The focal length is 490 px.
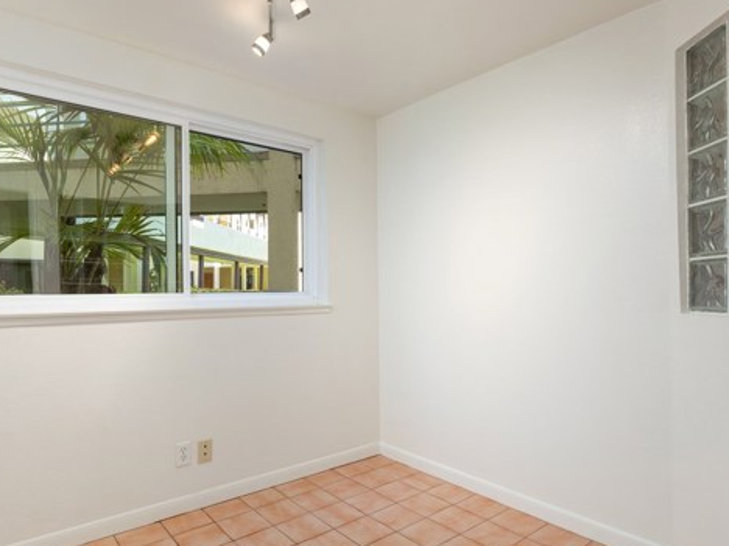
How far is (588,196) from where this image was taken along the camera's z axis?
2296 millimetres

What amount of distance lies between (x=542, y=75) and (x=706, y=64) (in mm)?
739

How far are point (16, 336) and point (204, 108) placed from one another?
1.45 metres

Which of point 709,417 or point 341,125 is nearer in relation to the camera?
point 709,417

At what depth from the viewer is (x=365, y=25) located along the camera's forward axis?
2.23 m

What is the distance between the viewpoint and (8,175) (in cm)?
214

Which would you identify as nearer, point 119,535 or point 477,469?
point 119,535

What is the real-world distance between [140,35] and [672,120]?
7.65 ft

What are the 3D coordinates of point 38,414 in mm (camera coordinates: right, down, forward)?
(-1419, 617, 2053)

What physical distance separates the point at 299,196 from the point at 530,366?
1763mm

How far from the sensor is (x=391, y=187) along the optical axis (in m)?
3.32

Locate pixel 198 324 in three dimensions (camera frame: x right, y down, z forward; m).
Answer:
(-0.89, 0.28, 2.56)

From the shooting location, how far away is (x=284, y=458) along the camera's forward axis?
287 centimetres

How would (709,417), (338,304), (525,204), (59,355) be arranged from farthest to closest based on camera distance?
(338,304)
(525,204)
(59,355)
(709,417)

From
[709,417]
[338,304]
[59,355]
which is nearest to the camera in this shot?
[709,417]

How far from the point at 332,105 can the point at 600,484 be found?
8.51 ft

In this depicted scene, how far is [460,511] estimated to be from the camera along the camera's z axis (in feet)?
8.24

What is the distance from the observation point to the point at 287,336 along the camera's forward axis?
115 inches

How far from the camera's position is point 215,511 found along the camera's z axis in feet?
8.17

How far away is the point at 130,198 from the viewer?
2.48 meters

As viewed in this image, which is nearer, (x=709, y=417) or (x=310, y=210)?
(x=709, y=417)

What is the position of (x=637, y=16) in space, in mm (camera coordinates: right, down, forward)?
(1156, -1086, 2141)

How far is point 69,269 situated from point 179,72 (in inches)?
45.2
